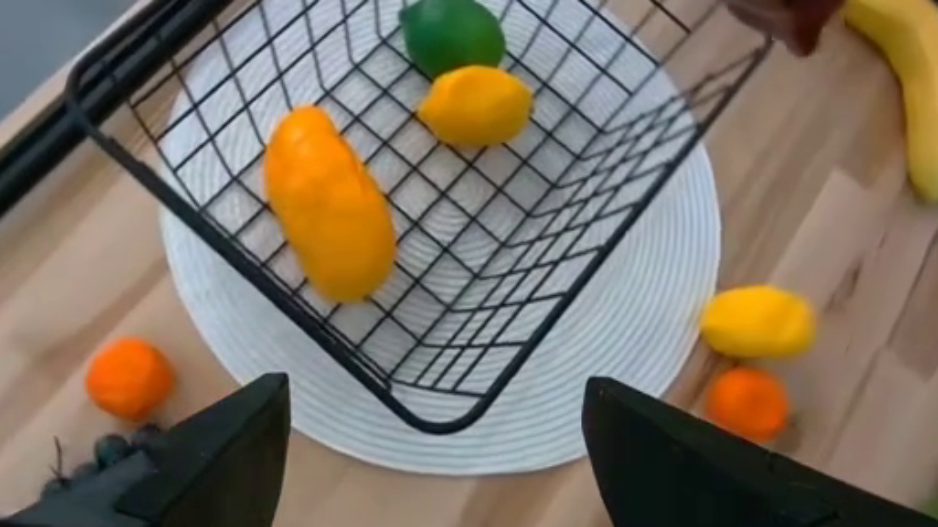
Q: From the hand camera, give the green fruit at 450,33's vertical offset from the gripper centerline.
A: Up by 8.7 cm.
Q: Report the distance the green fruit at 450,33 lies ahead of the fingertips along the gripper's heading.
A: ~30.6 cm.
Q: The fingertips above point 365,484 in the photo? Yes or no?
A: Yes.
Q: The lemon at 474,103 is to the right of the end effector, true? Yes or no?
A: Yes.
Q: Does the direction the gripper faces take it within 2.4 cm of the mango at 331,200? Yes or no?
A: No.
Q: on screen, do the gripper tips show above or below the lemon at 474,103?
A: Below.
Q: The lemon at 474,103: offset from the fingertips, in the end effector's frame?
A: Right by 3.5 cm; up by 4.6 cm; forward by 27.3 cm.
